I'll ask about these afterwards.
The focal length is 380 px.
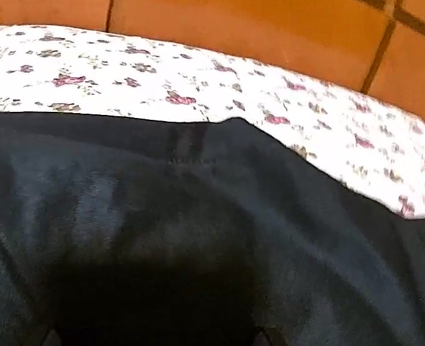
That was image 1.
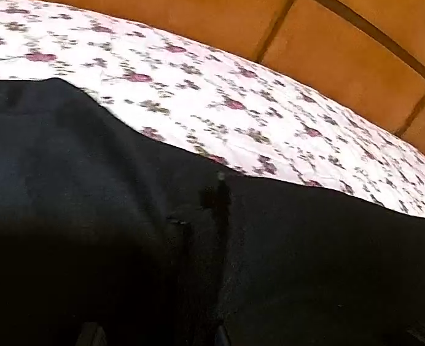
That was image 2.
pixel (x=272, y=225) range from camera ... 160 mm
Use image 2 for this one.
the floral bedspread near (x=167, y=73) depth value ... 368 mm
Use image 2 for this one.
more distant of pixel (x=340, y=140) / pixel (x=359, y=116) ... Pixel (x=359, y=116)
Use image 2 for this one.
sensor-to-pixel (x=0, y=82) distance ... 183 mm
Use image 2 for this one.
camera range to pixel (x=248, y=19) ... 540 mm
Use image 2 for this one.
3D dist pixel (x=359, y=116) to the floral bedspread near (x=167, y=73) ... 416 mm
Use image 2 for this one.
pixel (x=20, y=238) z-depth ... 123 mm
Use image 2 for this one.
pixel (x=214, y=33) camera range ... 545 mm
